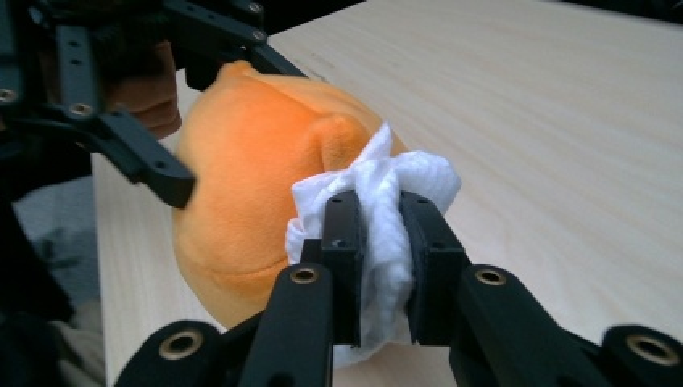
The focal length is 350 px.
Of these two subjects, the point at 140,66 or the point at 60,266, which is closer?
the point at 140,66

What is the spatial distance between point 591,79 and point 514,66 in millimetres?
71

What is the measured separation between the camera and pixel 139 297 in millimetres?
235

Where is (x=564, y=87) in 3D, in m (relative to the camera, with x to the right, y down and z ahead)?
(0.210, -0.099, 0.327)

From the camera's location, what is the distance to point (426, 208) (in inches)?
3.52

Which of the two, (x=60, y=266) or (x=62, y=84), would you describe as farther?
(x=60, y=266)

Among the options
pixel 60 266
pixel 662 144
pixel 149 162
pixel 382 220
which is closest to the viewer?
pixel 382 220

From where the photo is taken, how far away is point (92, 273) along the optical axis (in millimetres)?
1160

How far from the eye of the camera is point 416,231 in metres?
0.080

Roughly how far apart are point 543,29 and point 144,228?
18.83 inches

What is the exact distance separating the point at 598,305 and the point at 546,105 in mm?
193

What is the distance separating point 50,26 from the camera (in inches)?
5.79

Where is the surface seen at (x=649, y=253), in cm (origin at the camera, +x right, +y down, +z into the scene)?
(17.9, 3.5, 20.1)

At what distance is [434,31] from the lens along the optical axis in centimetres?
45.8

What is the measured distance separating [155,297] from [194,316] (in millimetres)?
36

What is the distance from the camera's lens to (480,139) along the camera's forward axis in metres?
0.293

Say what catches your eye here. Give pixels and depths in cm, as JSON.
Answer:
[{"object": "bunched white wipe", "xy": [387, 200], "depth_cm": 9.4}]

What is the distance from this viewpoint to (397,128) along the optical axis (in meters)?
0.322
